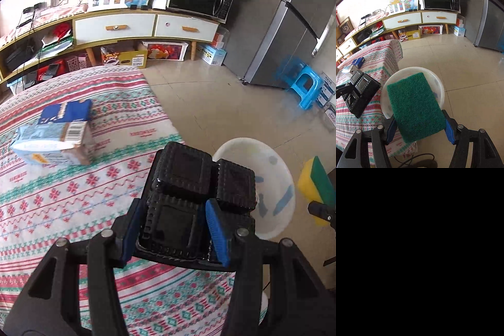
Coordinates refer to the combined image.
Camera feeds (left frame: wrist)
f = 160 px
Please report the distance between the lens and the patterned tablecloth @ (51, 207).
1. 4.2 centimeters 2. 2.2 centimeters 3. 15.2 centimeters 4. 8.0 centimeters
3.
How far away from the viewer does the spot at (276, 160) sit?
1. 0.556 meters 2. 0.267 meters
2.
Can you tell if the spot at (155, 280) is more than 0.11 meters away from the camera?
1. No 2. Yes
2.
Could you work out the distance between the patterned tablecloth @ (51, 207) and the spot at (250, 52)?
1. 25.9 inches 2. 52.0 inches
2.
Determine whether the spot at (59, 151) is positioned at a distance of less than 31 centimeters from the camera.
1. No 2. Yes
2.
